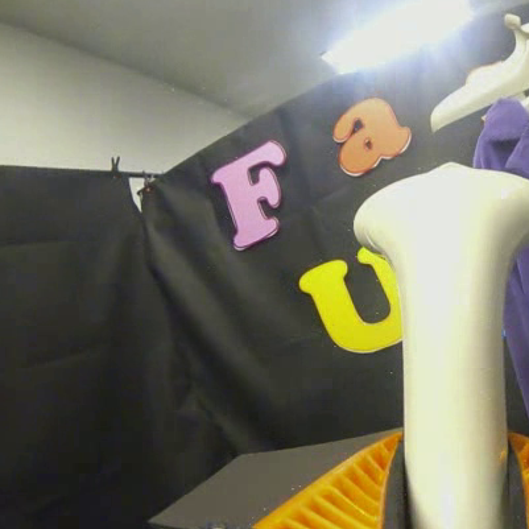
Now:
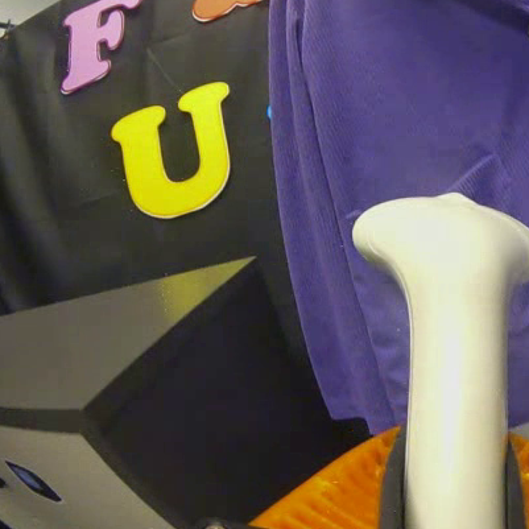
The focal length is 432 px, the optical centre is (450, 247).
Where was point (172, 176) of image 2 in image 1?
[365, 318]
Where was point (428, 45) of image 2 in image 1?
out of view
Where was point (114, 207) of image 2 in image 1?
[315, 347]
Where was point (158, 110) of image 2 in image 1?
[340, 263]
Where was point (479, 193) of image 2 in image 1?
out of view
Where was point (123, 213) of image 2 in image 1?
[325, 351]
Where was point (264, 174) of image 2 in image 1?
hidden
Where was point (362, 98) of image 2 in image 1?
out of view
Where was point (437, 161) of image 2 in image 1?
out of view
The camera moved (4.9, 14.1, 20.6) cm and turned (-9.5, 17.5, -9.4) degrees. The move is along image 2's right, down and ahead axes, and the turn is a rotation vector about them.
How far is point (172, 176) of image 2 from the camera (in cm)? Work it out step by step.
Same point in image 1: (365, 318)
Lens distortion: too large to triangulate
Depth by eye ≈ 77.8 cm
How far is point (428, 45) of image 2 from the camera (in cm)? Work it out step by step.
Same point in image 1: out of view, so can't triangulate
Depth by eye ≈ 29.7 cm
